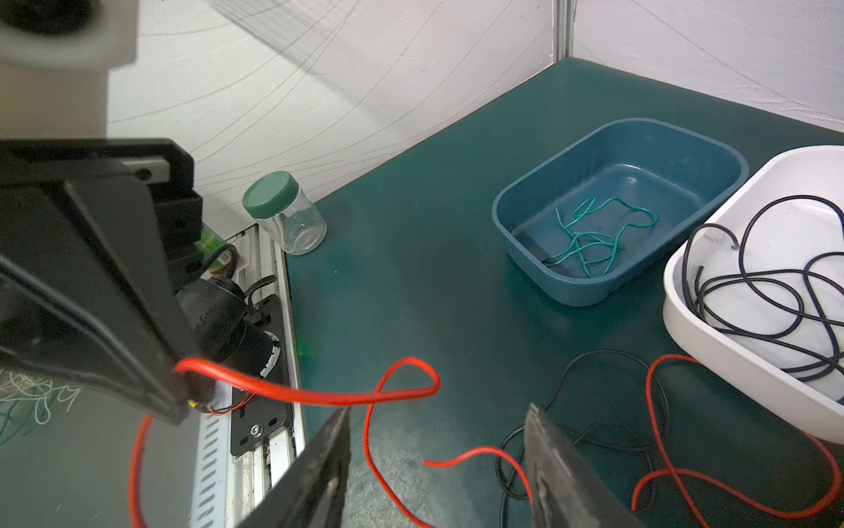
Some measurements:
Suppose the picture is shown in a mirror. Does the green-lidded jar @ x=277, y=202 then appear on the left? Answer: no
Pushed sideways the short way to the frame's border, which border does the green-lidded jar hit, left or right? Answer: left
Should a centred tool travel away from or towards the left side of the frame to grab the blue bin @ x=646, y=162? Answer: away from
